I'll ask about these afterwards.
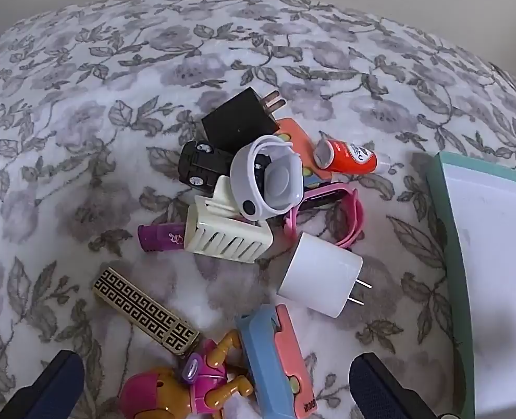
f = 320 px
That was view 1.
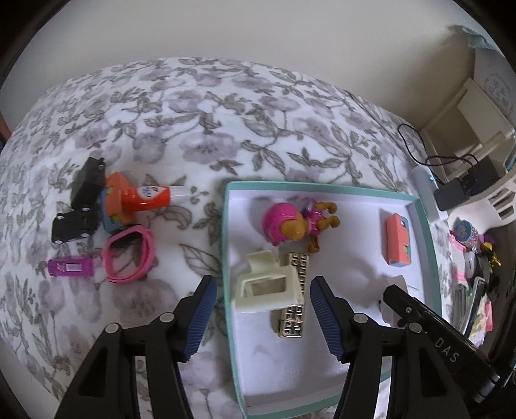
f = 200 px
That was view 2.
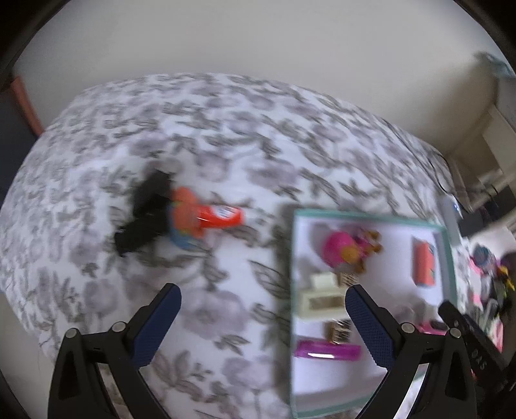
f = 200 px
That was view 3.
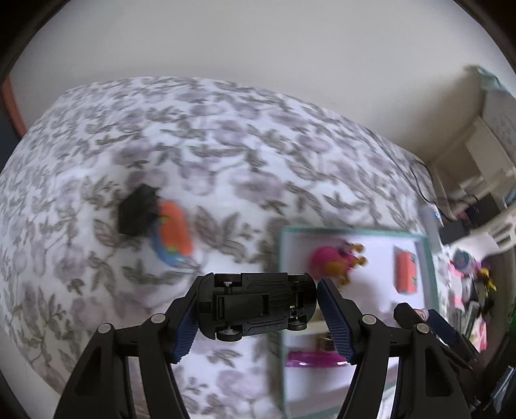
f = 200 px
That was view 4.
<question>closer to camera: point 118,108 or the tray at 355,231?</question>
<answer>tray at 355,231</answer>
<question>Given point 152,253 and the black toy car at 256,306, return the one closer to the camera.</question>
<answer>black toy car at 256,306</answer>
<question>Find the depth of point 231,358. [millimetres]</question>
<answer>178</answer>
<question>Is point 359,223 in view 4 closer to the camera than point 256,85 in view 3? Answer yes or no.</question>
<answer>yes</answer>
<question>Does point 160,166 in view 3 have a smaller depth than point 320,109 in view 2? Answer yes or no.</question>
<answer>yes</answer>
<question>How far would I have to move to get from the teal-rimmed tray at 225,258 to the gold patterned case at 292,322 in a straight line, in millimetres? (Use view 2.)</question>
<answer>82</answer>
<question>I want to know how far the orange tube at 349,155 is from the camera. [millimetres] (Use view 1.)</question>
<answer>229</answer>
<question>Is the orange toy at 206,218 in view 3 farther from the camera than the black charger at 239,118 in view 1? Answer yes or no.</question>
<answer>no</answer>
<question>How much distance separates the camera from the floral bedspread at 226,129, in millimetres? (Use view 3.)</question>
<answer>290</answer>
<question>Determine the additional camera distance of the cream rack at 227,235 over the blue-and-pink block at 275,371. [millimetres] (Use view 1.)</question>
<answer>40</answer>
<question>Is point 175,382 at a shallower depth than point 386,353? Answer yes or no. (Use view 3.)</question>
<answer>no</answer>
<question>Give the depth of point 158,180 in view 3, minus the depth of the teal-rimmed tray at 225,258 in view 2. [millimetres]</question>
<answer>32</answer>
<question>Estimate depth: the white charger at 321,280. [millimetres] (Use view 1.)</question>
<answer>184</answer>
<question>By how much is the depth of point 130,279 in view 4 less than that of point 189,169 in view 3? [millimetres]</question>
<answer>70</answer>
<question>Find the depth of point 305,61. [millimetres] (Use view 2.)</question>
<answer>319</answer>
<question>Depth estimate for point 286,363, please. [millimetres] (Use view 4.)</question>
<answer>178</answer>
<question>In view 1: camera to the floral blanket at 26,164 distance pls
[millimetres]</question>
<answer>265</answer>
